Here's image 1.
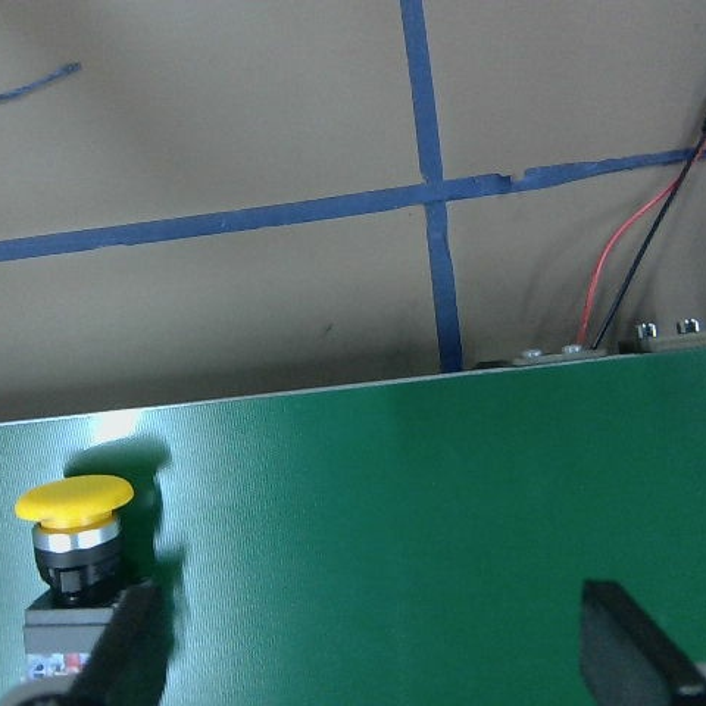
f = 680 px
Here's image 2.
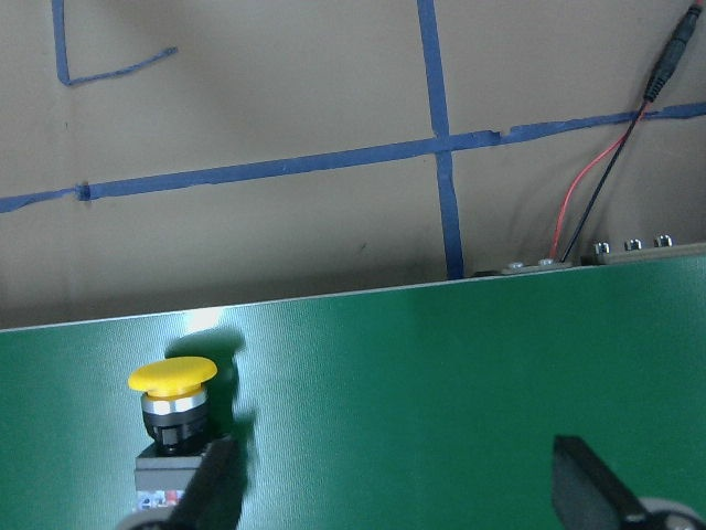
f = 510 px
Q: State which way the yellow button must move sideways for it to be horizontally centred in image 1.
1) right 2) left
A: 1)
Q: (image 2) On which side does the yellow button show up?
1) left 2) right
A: 1)
